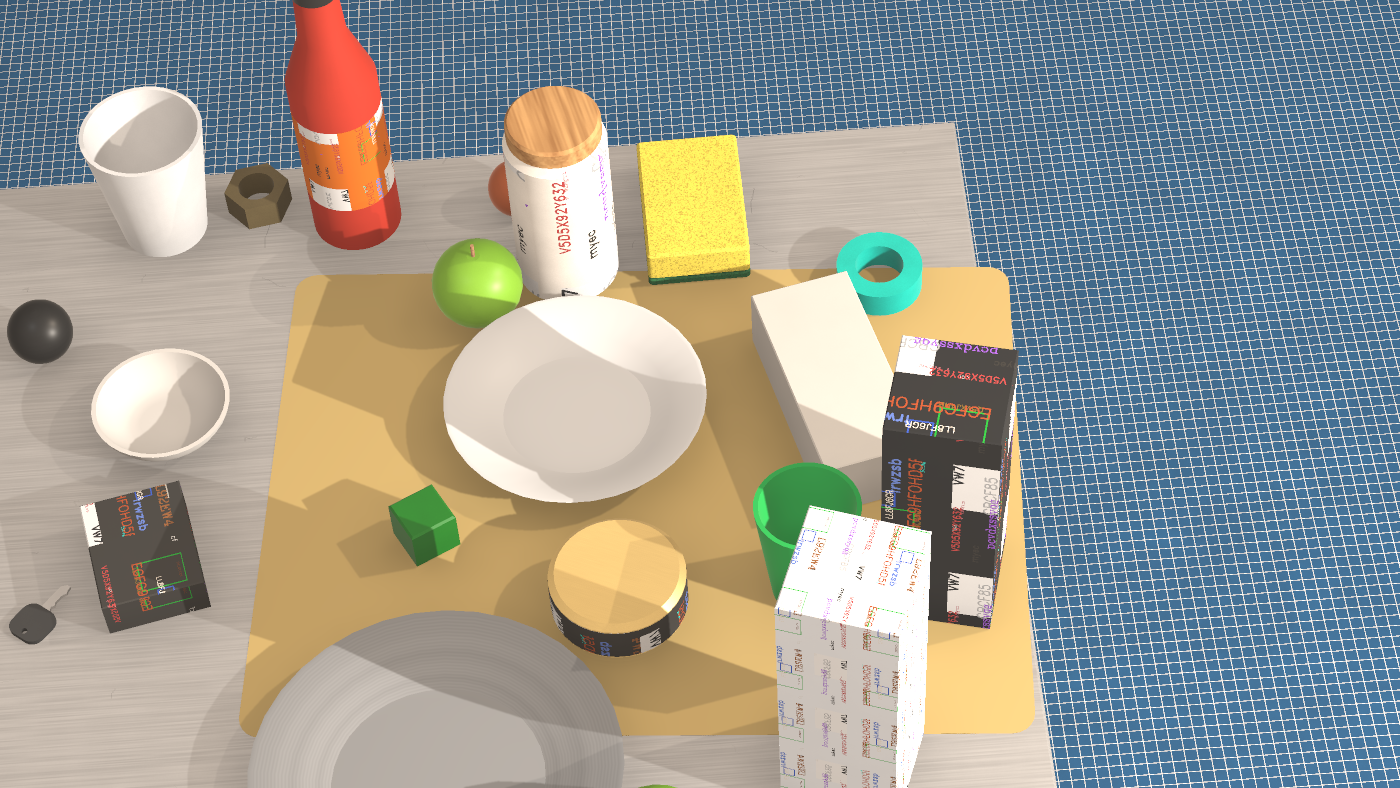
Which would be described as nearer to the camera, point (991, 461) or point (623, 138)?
point (991, 461)

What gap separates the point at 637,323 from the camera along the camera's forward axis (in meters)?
1.967

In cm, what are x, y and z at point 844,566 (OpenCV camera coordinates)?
(7.8, 9.3, 161.2)

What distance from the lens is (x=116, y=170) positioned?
203.8cm

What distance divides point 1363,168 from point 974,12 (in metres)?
0.472

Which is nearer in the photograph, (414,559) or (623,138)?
(414,559)

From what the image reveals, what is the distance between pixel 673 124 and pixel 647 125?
28 mm

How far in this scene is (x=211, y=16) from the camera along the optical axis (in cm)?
340.8

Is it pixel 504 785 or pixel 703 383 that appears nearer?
pixel 504 785

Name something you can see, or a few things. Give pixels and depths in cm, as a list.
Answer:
- can [618,587]: 181.7 cm
- nut [253,185]: 207.0 cm

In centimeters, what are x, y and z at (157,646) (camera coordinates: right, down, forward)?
(-33.4, 15.6, 184.6)

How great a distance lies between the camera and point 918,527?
1.761m

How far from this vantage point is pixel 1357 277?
310.3cm

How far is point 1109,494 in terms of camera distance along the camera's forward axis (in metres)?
2.944

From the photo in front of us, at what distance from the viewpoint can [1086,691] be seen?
9.201 ft

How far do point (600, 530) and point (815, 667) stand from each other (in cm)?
25.4

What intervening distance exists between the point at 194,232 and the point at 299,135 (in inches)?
4.82

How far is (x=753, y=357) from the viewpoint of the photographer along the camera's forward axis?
1969 millimetres
